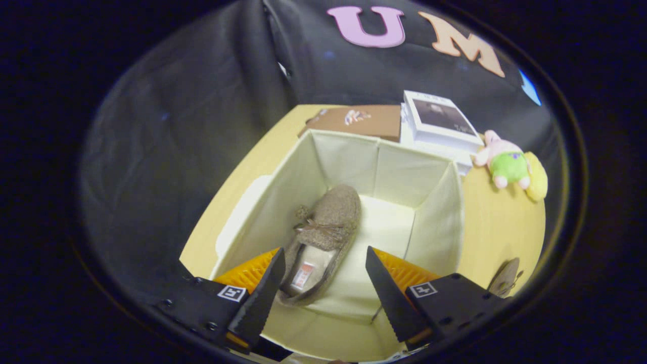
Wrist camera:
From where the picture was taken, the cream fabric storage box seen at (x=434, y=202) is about 19 cm away.
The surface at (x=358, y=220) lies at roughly 24 cm from the camera.
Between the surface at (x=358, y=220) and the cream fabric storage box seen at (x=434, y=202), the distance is 12 cm.
